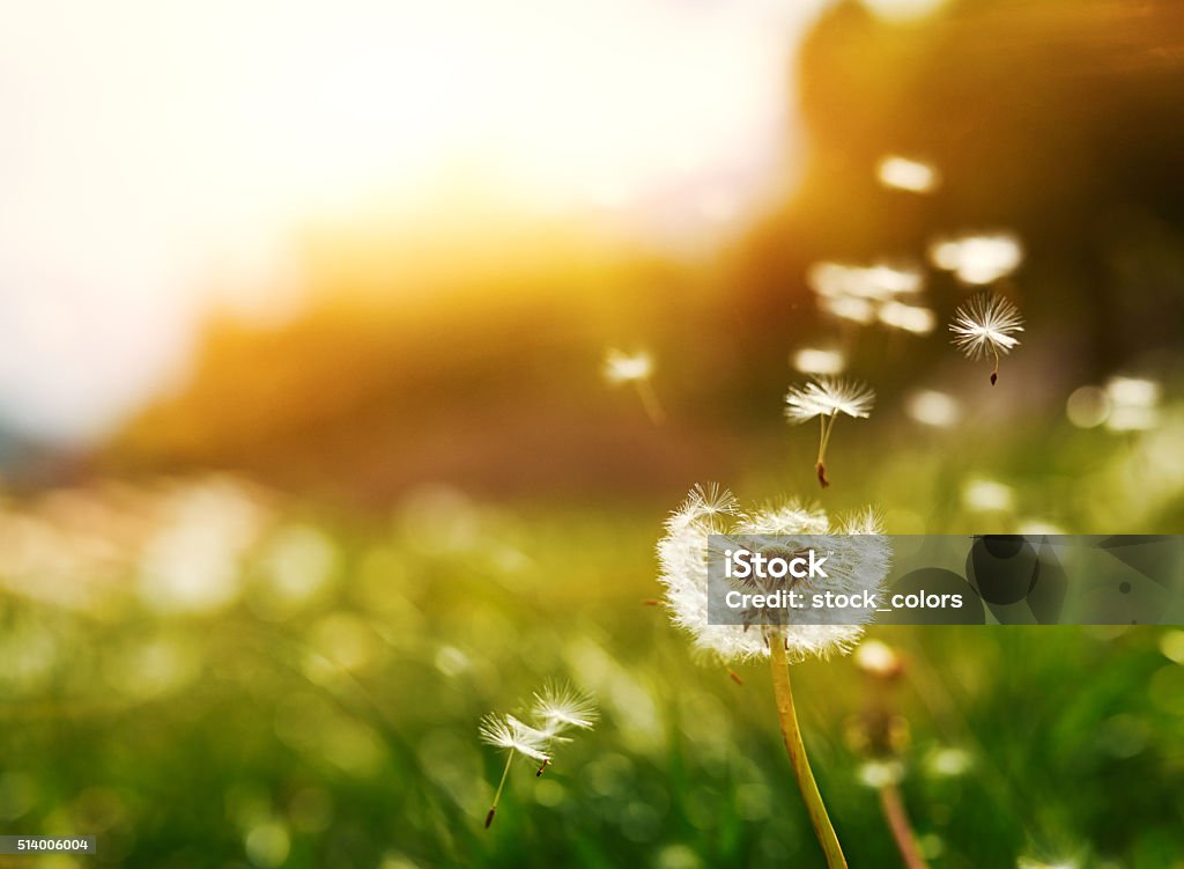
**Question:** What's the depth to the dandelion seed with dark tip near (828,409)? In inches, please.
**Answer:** 10.3

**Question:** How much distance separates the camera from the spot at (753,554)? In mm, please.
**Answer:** 235

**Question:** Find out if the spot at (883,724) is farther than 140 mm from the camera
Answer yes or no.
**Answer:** yes

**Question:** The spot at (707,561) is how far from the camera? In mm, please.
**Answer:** 244

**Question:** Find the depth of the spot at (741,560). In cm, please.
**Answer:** 23.7

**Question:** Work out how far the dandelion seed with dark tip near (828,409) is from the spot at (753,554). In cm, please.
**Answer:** 4.1

